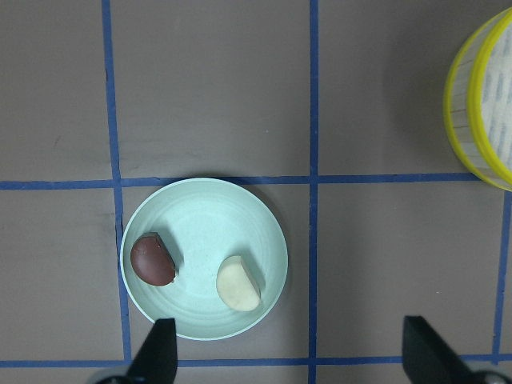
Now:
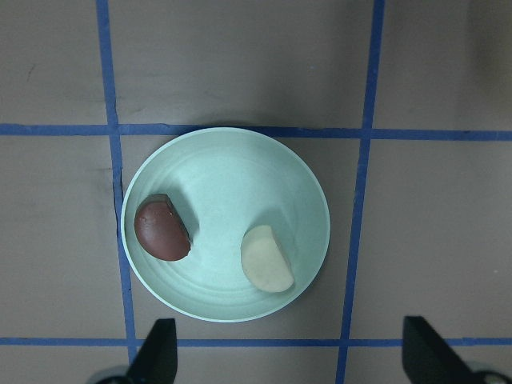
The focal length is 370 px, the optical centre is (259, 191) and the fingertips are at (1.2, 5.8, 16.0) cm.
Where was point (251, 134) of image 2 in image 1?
[221, 183]
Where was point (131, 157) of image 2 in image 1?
[130, 204]
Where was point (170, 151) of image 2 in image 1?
[159, 197]
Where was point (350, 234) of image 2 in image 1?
[309, 263]
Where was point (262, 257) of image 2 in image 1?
[232, 280]
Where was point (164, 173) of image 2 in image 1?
[155, 215]
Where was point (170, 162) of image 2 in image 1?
[159, 206]
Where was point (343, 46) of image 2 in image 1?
[290, 114]
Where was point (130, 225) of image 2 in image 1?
[127, 257]
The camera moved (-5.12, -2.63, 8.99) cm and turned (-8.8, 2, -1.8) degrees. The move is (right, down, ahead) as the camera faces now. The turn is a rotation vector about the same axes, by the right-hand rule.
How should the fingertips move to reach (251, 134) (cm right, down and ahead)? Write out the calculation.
In image 1: (221, 183)
Lens distortion: small
Corrected for the turn = (221, 183) rotated by (8.8, -2, 1.8) degrees = (208, 124)
Shift in x = 208 - 251 = -43 px
Pixels from centre = 208 - 259 = -51 px
Depth = (focal length × move right - pixels from centre × move ahead) / shift = (370 × (-5.12) - (-51) × 8.99) / (-43) = (-1894.4 - (-458.49)) / (-43) = -1435.91 / (-43) = 33.4 cm
Right of the camera = (x - centre x) × depth / focal length = (251 - 259) × 33.4 / 370 = -0.7 cm
Down from the camera = (y - centre y) × depth / focal length = (134 - 191) × 33.4 / 370 = -5.1 cm
Offset = (right, down, depth) - fingertips = (-0.7, -5.1, 33.4) - (1.2, 5.8, 16.0) = (-1.9, -10.9, 17.4) cm
Between the fingers? no
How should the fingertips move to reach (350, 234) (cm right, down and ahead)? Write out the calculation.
In image 1: (309, 263)
Lens distortion: small
Corrected for the turn = (309, 263) rotated by (8.8, -2, 1.8) degrees = (294, 206)
Shift in x = 294 - 350 = -56 px
Pixels from centre = 294 - 259 = 35 px
Depth = (focal length × move right - pixels from centre × move ahead) / shift = (370 × (-5.12) - 35 × 8.99) / (-56) = (-1894.4 - 314.65) / (-56) = -2209.05 / (-56) = 39.4 cm
Right of the camera = (x - centre x) × depth / focal length = (350 - 259) × 39.4 / 370 = 9.7 cm
Down from the camera = (y - centre y) × depth / focal length = (234 - 191) × 39.4 / 370 = 4.6 cm
Offset = (right, down, depth) - fingertips = (9.7, 4.6, 39.4) - (1.2, 5.8, 16.0) = (8.5, -1.2, 23.4) cm
Between the fingers? no
